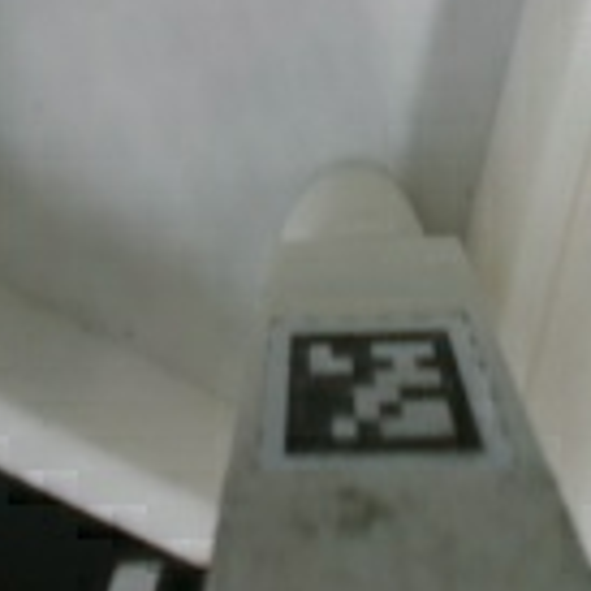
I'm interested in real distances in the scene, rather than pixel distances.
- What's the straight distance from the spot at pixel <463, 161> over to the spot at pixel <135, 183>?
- 65 mm
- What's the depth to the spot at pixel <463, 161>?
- 135 mm
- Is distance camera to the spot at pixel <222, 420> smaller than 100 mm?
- No
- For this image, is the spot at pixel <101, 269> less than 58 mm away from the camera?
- No
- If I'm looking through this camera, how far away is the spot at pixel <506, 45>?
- 131 mm
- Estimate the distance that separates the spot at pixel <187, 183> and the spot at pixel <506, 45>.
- 64 mm
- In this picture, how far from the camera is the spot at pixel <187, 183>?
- 134 mm
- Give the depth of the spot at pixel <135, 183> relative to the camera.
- 134 mm
